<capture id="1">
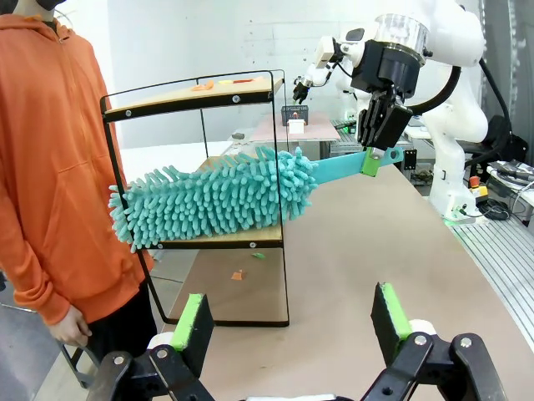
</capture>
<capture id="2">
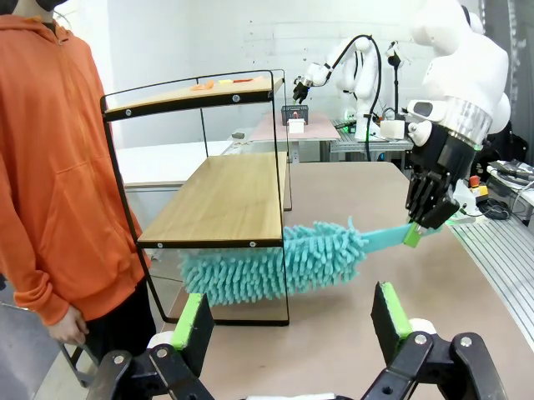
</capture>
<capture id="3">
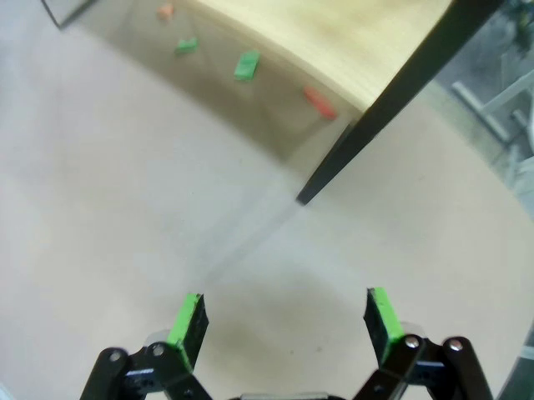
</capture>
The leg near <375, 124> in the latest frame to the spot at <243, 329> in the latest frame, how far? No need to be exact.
About 213 millimeters.
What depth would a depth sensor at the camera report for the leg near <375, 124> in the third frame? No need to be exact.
About 128 millimeters.
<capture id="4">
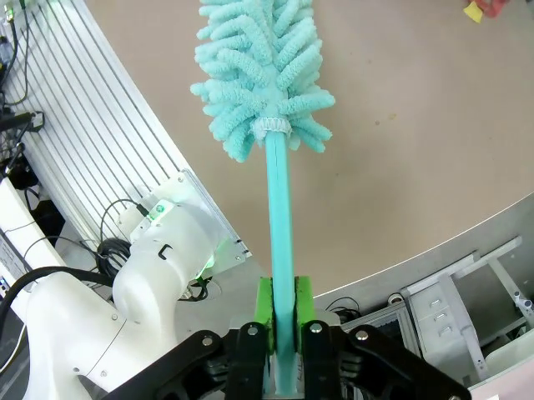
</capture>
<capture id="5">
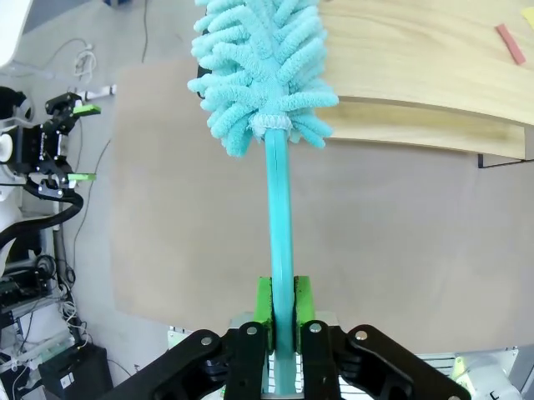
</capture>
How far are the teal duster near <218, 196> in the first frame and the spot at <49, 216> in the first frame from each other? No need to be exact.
About 372 millimeters.
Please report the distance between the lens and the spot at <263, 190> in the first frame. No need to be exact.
About 372 millimeters.
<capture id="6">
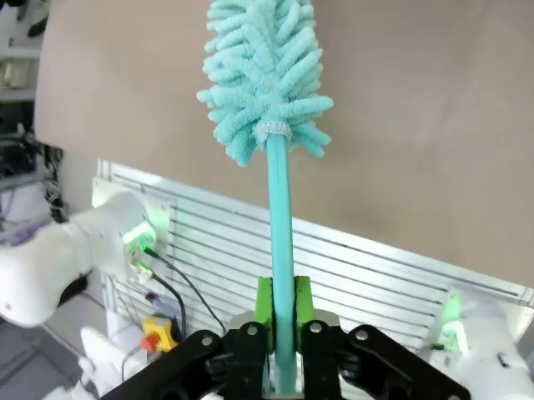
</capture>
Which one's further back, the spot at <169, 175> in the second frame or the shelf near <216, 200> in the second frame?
The spot at <169, 175> in the second frame.
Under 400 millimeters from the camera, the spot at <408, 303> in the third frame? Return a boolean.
True
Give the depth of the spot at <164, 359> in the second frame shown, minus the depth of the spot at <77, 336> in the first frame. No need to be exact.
-419 millimeters.
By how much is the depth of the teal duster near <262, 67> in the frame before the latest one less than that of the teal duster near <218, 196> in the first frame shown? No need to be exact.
258 millimeters.
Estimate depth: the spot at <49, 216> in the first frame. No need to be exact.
About 474 millimeters.
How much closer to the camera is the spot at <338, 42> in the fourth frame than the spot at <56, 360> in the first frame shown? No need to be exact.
848 millimeters.
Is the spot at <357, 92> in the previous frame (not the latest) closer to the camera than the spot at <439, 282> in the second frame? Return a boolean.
True
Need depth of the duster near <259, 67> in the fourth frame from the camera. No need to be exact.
About 122 millimeters.
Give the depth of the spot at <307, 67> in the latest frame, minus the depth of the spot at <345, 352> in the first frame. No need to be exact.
-259 millimeters.
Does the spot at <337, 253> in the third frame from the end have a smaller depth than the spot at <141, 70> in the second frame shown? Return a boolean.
True
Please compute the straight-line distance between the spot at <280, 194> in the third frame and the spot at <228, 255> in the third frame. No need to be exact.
About 77 millimeters.
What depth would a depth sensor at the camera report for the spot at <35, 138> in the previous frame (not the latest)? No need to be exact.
About 340 millimeters.
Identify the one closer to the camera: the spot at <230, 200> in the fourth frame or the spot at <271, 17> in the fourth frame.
The spot at <271, 17> in the fourth frame.
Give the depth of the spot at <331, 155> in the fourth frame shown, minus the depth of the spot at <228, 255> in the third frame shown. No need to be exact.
128 millimeters.
